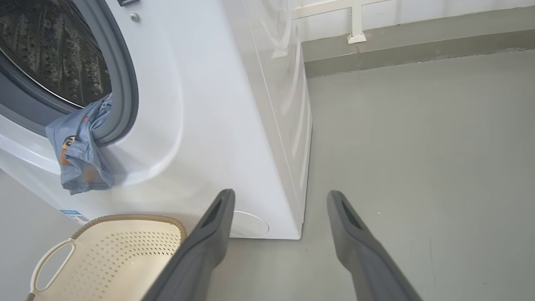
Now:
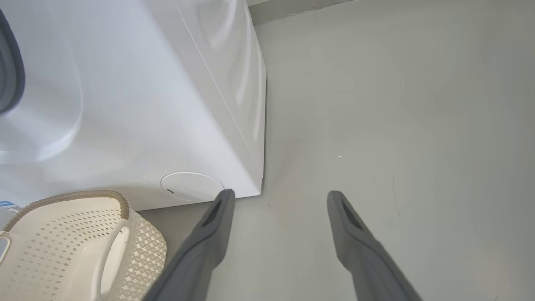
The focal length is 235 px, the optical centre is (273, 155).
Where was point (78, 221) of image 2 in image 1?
[133, 238]
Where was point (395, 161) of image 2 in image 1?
[434, 226]
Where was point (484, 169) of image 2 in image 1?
[524, 246]
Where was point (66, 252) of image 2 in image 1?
[115, 264]
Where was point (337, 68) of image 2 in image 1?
[379, 127]
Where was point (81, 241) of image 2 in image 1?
[129, 256]
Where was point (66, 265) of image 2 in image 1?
[112, 277]
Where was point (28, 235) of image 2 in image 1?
[89, 245]
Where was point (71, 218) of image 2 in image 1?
[128, 234]
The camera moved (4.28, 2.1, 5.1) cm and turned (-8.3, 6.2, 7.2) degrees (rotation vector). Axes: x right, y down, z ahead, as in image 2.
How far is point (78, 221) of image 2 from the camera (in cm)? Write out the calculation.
In image 1: (133, 238)
Lens distortion: too large to triangulate
Depth ≈ 45.2 cm
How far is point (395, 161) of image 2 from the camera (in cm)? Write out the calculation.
In image 1: (434, 226)
Lens distortion: small
Corrected for the turn = (434, 226) rotated by (8.3, -6.2, -7.2) degrees = (400, 170)
Parallax in y = 170 − 161 = 9 px, too small to triangulate
Depth ≈ 42.4 cm
